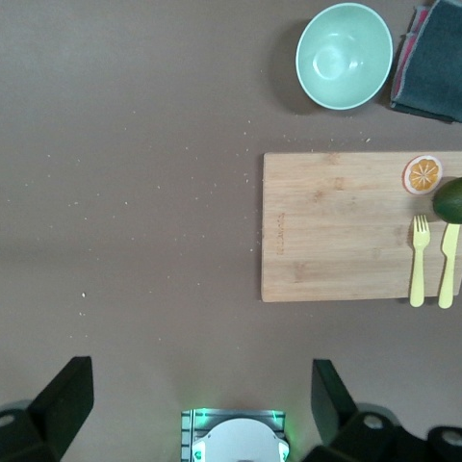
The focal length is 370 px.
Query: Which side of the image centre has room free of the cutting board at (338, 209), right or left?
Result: left
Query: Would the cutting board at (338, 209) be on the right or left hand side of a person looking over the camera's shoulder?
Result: right
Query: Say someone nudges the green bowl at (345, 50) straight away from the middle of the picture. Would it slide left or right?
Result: right
